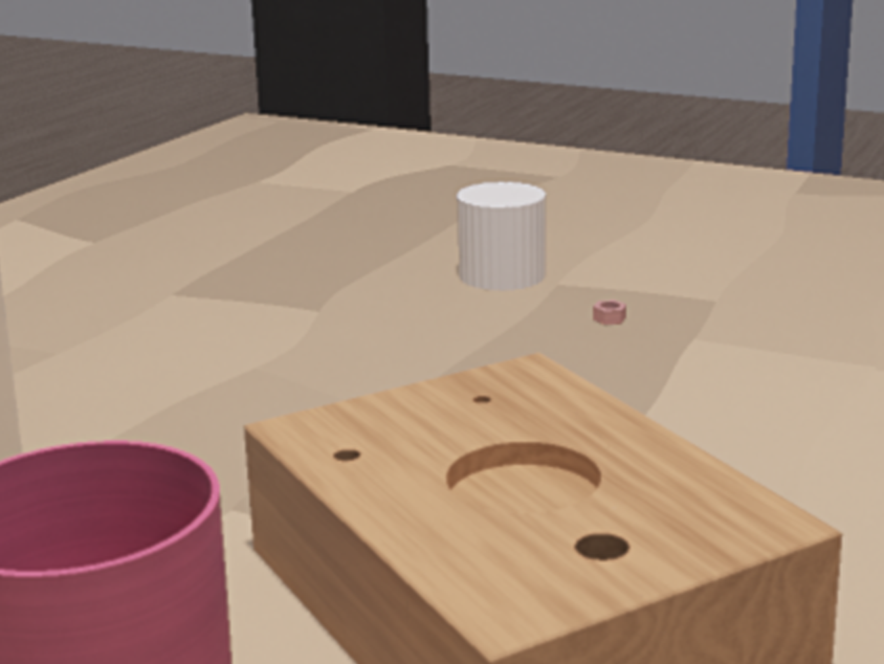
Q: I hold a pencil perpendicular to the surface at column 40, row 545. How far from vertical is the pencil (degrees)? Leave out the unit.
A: 89
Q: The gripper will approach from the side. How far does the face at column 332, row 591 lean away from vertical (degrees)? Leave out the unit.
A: 0
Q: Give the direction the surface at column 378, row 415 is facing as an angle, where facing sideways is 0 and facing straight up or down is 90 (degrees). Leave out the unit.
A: 90
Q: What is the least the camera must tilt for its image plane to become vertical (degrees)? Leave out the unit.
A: 22
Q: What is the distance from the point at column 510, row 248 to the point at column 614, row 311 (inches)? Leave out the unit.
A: 2
